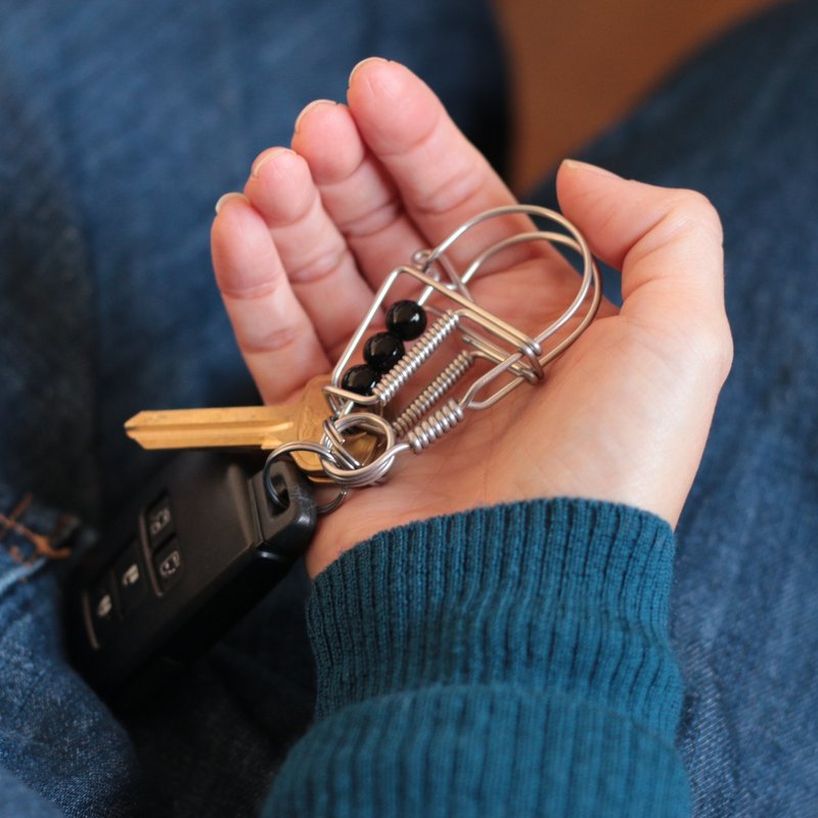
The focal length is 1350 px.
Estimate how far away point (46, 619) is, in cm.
30.8
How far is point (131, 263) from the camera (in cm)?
35.9
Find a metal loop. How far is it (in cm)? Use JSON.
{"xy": [302, 448], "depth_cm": 28.3}
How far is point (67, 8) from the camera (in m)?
0.370
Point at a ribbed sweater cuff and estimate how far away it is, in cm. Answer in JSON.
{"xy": [505, 609], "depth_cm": 25.6}
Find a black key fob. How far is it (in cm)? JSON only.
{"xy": [183, 569], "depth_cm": 29.1}
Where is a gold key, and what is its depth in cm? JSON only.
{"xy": [245, 426], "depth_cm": 29.5}
